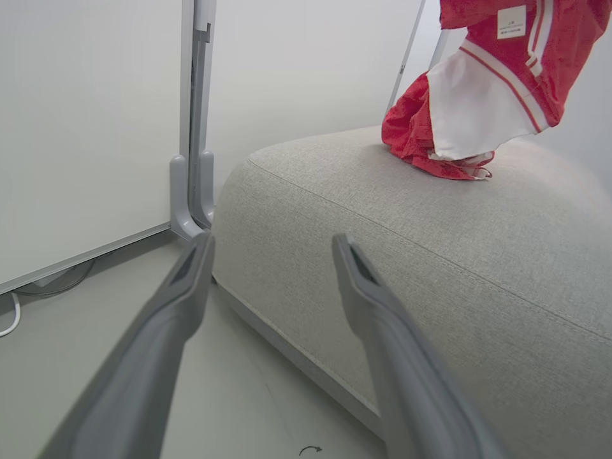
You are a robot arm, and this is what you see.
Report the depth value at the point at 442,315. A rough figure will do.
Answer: 308 mm
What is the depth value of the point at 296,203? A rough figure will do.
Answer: 395 mm
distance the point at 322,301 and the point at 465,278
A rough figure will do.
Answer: 160 mm
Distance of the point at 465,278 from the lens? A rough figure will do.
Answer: 305 mm
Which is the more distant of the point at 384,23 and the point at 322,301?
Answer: the point at 384,23
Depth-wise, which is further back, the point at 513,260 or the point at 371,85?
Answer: the point at 371,85
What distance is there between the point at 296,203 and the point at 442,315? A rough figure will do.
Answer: 203 mm
